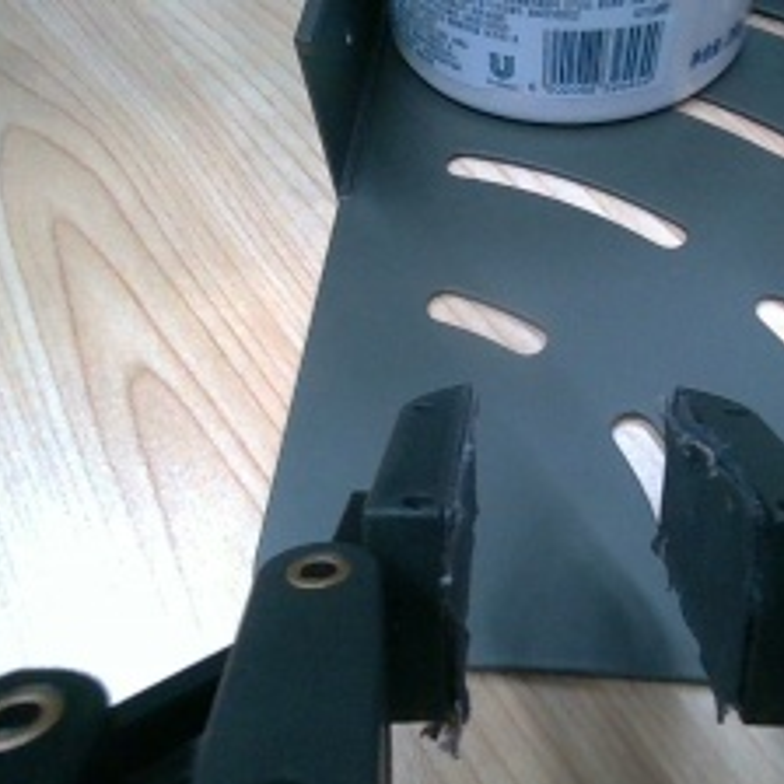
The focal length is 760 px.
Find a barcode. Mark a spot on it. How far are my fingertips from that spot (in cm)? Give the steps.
Where the fingertips would meet: at (556, 463), depth ≈ 11.2 cm
Barcode: at (593, 57), depth ≈ 16.0 cm
Forward = object depth − fingertip depth = 16.0 − 11.2 = 4.8 cm
Right of the fingertips ≈ 1.2 cm
Down from the fingertips ≈ -8.3 cm
Straight-line distance = √(forward² + right² + down²) = √(4.8² + 1.2² + (-8.3)²) = 9.7 cm
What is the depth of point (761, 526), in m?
0.069
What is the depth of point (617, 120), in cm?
17.9
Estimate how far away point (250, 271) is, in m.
0.161
